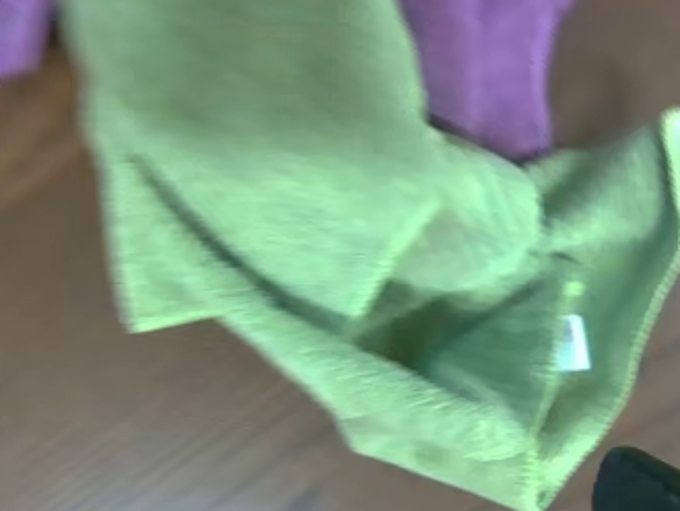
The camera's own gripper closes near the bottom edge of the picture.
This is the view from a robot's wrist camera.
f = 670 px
Where does the white tag near <575, 353> sit laterally compared with the fingertips, in mm?
=> right: 126
What is the distance that the fingertips are from the green cloth near <396, 258>, in mm? Just the number.
=> 156
In gripper-forward terms, how far away is the white tag near <575, 353> from the tips, in mm? Just the number.
=> 156
